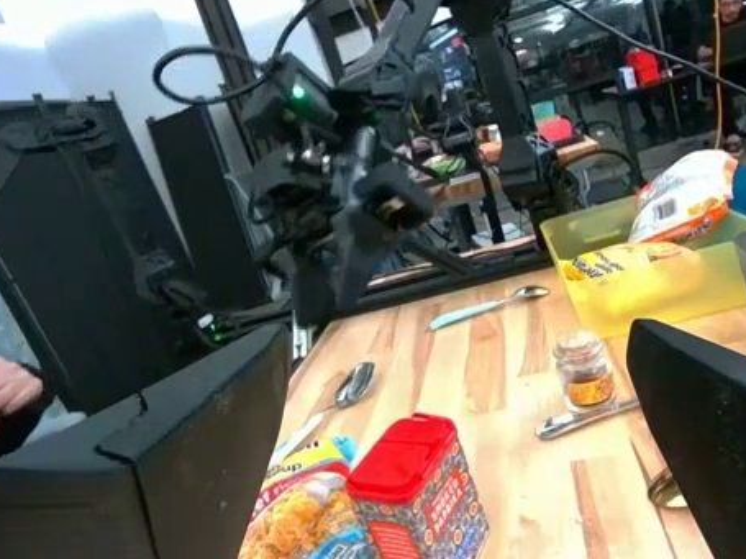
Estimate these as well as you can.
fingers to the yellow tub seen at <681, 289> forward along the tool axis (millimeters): 356
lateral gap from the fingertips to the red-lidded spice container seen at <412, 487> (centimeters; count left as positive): +1.7
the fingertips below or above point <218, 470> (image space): above
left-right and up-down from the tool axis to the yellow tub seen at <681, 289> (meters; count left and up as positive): [-0.228, -0.141]
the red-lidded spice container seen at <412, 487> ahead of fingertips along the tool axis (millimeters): 122
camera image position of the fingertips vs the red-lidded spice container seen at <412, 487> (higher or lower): higher
